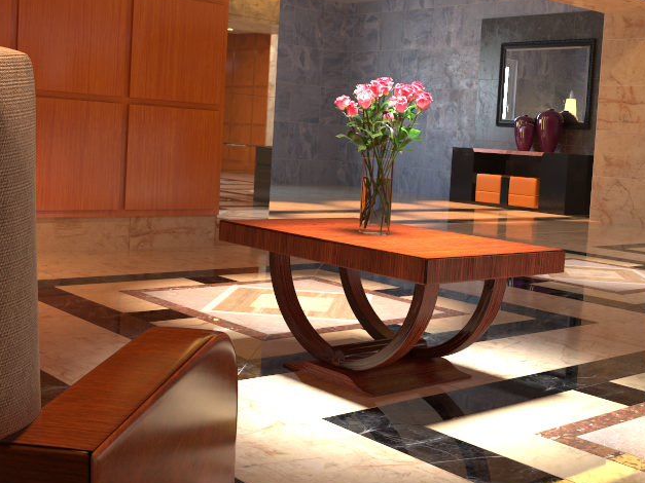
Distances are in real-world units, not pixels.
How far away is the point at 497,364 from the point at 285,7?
44.4 feet

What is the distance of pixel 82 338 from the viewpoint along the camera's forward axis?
12.7ft

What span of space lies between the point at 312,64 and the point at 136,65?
10.6 metres

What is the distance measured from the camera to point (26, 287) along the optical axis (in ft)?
3.08

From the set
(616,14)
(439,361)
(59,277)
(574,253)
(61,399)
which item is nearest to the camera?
(61,399)

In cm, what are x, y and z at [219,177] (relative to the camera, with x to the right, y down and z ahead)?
(-79, -50, 708)

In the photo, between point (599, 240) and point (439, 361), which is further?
point (599, 240)

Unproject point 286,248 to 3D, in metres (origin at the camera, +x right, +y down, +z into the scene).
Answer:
(-0.13, 0.02, 3.36)

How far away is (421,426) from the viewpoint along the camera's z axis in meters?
2.88

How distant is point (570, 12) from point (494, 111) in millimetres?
2012

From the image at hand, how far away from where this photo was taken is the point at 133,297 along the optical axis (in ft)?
15.8

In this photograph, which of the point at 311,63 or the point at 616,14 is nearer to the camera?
the point at 616,14

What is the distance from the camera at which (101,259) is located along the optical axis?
6126mm

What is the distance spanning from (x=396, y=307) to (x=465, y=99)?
1063 cm

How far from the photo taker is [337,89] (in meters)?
17.3

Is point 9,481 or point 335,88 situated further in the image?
point 335,88

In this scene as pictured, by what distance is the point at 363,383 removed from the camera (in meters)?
3.27

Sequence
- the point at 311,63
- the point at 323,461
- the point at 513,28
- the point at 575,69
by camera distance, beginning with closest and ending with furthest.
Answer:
the point at 323,461
the point at 575,69
the point at 513,28
the point at 311,63

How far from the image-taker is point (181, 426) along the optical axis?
118 cm

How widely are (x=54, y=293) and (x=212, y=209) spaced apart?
2357 mm

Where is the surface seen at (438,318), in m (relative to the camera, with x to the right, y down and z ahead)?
(0.60, 0.39, 4.68)

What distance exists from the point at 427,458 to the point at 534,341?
5.80 feet

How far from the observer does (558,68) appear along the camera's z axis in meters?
13.5
